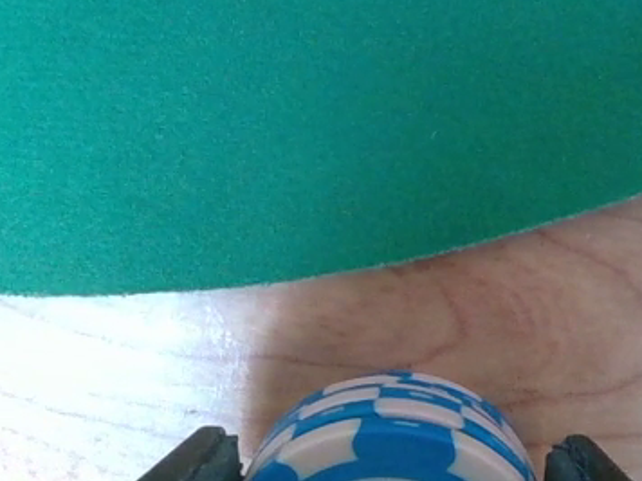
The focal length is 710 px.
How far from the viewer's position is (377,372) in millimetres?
101

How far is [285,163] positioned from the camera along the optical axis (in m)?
0.09

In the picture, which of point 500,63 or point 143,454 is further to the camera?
point 143,454

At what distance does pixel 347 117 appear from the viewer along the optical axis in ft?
0.30

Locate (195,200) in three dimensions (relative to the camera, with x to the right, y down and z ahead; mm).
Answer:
(-17, -5, 97)

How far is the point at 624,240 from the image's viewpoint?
9.1 centimetres

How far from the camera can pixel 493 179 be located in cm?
9.0

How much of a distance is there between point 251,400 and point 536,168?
0.173ft

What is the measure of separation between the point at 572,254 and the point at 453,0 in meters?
0.04

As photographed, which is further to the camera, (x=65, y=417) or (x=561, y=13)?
(x=65, y=417)

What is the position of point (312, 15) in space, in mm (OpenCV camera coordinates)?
(-1, -28, 89)

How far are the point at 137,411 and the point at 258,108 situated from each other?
0.05 metres

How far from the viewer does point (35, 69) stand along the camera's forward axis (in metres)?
0.10

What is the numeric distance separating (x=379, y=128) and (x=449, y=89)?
0.01 meters

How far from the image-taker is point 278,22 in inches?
3.54

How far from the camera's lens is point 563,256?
0.09 m

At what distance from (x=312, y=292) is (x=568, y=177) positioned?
0.125ft

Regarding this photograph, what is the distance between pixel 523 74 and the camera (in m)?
0.09

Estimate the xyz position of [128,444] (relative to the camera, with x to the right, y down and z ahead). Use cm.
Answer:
(-2.9, 3.1, 11.1)
